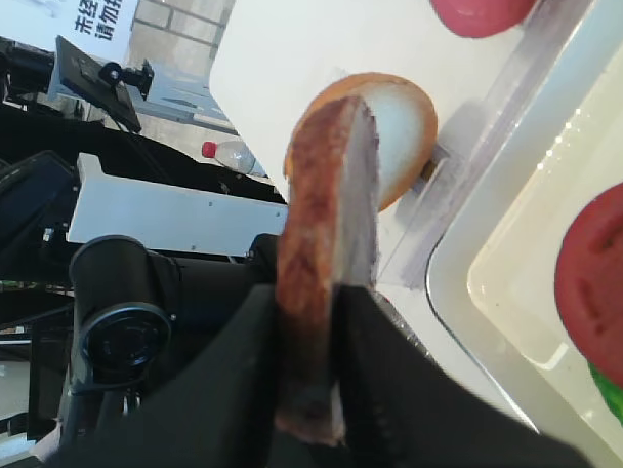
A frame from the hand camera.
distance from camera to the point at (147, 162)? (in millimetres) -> about 1055mm
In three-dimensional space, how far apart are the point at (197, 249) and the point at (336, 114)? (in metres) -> about 0.933m
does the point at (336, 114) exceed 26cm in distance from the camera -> no
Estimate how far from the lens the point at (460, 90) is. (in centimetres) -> about 31.4cm
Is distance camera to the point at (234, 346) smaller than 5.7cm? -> no
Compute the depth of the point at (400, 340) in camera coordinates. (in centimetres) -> about 9.2cm
